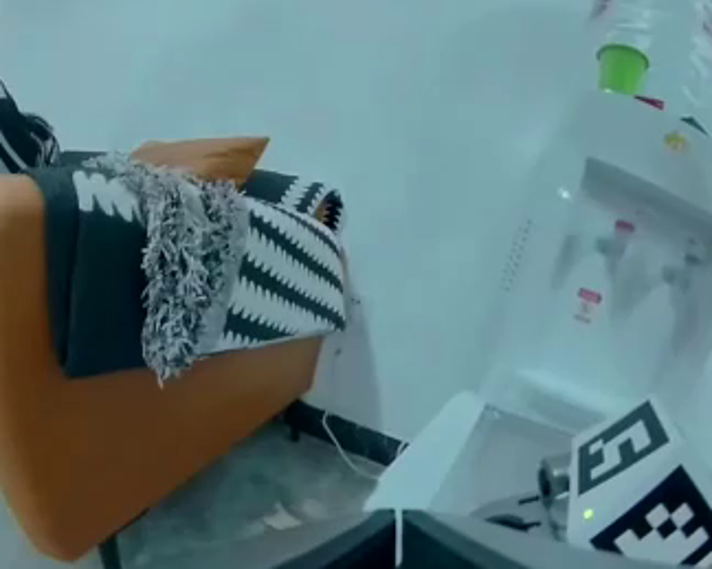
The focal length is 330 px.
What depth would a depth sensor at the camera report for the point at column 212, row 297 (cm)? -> The camera is 33.3 centimeters from the point at column 212, row 297.
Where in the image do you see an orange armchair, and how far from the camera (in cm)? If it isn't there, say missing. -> column 119, row 427, 29.4 centimeters
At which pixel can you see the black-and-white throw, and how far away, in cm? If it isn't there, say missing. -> column 260, row 271, 42.2 centimeters
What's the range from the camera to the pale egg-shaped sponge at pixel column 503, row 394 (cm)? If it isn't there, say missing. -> missing
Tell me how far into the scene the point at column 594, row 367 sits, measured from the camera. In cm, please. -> The point at column 594, row 367 sits about 37.5 centimeters away.
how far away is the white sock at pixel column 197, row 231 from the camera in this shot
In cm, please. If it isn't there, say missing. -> missing
